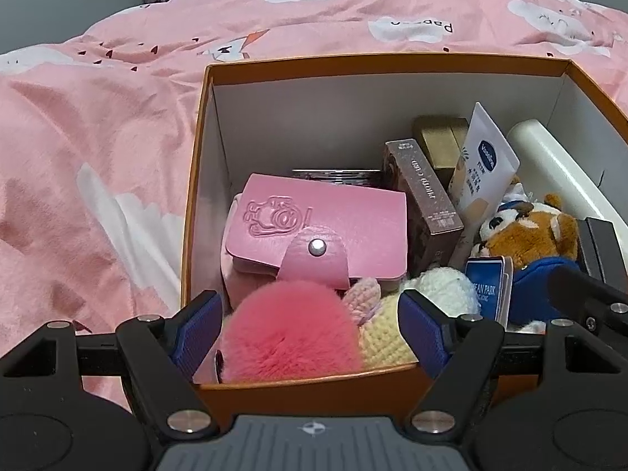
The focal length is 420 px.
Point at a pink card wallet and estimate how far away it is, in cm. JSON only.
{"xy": [316, 228], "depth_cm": 23.4}
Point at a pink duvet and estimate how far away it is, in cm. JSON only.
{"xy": [4, 175], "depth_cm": 22.2}
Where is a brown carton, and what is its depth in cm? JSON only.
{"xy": [422, 186], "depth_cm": 26.9}
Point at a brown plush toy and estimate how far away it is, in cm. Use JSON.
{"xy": [531, 228], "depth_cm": 20.2}
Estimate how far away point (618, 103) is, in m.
0.361
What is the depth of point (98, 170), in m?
0.320
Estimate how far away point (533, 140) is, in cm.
30.0
